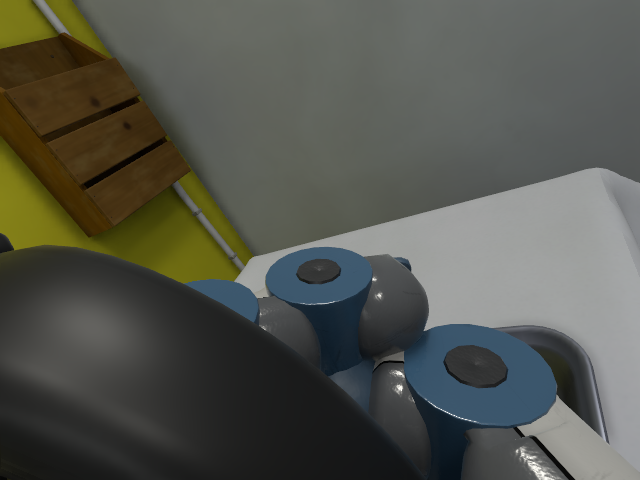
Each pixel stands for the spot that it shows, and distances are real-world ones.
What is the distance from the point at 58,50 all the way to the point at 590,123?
3.488 feet

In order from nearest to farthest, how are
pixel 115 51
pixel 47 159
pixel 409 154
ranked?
pixel 47 159 → pixel 409 154 → pixel 115 51

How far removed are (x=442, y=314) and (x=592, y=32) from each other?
0.586 metres

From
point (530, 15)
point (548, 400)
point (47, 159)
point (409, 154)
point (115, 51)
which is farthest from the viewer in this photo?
point (115, 51)

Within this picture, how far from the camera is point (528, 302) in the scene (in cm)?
29.6

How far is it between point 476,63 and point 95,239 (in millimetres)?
822

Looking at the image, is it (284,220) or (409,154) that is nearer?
(409,154)

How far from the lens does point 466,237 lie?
40.0 cm

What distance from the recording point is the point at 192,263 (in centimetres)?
102.3

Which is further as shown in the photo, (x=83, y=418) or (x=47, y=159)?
(x=47, y=159)

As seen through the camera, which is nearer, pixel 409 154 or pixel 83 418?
pixel 83 418

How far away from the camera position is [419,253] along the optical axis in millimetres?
418

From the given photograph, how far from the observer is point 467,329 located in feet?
0.271

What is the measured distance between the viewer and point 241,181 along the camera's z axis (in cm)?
105.3

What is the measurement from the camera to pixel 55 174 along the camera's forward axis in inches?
29.06

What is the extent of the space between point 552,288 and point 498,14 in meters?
0.553

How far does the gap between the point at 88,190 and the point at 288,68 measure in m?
0.460

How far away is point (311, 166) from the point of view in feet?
3.117

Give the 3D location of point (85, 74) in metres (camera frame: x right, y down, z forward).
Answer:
(-0.462, -0.326, 0.781)

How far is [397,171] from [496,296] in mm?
599

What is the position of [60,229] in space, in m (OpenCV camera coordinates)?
(-0.511, -0.021, 0.781)

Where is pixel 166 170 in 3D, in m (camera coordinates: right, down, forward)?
(-0.345, -0.156, 0.890)

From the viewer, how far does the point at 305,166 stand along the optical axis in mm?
956
